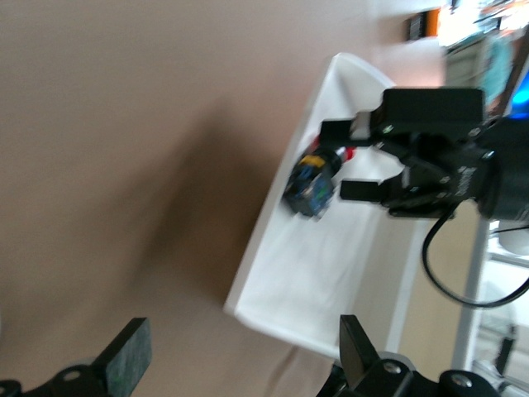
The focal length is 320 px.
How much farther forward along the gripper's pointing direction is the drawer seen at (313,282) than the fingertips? 17.3cm.
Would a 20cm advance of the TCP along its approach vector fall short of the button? No.
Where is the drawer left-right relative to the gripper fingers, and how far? Right: 5.9cm.
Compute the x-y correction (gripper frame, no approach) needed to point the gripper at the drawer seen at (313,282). Right: 5.9cm, then down: 3.8cm.
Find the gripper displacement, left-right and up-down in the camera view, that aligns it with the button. Right: 4.8cm, then up: 6.9cm.
